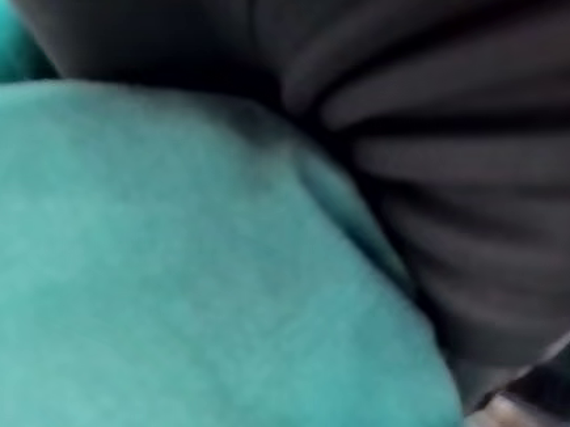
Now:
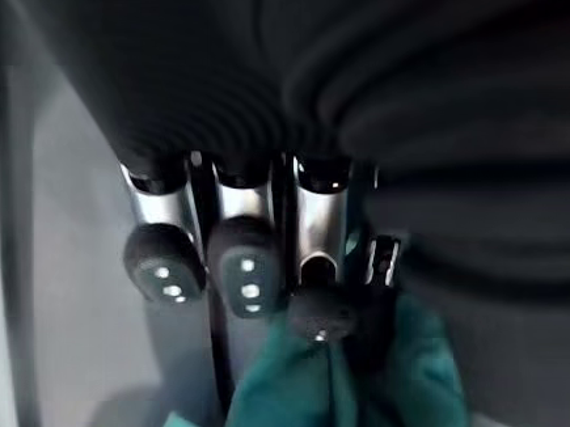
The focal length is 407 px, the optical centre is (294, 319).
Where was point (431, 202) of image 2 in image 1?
on the gripper
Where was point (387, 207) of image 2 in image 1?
on the gripper
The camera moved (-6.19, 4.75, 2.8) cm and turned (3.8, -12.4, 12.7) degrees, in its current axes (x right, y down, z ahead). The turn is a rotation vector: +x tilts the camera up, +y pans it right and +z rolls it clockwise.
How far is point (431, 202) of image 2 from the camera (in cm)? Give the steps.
Match in image 1: it moves with the camera, so can't triangulate
Depth ≈ 6.3 cm
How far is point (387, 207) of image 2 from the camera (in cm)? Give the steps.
Match in image 1: it moves with the camera, so can't triangulate
Depth ≈ 7.0 cm
